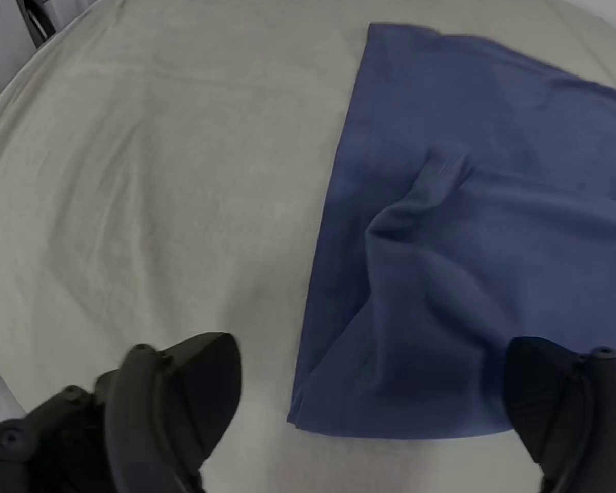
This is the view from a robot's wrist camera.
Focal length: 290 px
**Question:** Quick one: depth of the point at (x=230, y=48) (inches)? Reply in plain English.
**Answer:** Its depth is about 9.6 inches.

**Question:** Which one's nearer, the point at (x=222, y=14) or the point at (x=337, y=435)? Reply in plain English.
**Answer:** I'd say the point at (x=337, y=435).

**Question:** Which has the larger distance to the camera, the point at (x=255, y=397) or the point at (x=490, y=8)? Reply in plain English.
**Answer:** The point at (x=490, y=8) is farther.

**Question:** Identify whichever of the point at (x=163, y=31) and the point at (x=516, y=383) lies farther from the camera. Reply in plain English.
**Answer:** The point at (x=163, y=31), by depth.

